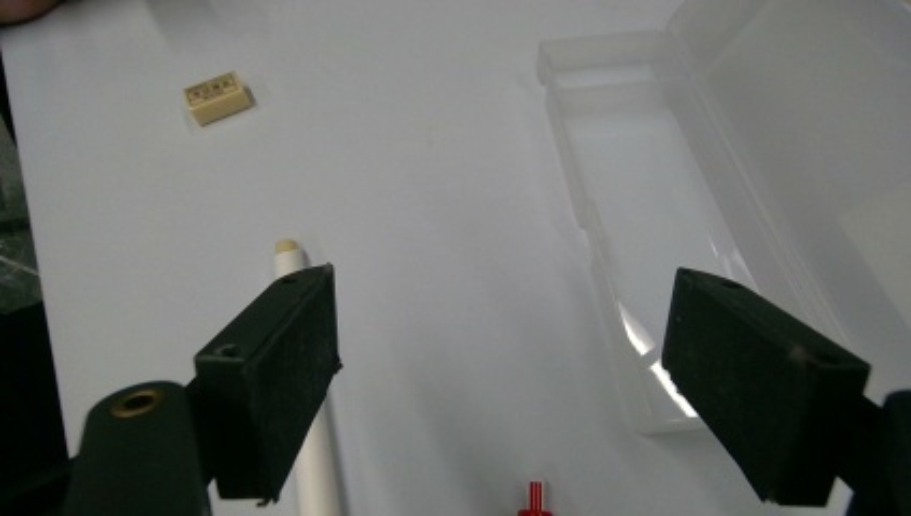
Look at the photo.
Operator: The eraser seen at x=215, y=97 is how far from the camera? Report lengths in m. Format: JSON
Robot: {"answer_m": 0.267}
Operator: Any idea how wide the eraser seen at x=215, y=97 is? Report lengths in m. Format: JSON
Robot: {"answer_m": 0.031}
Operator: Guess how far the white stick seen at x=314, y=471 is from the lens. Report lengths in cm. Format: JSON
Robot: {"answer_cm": 17.1}
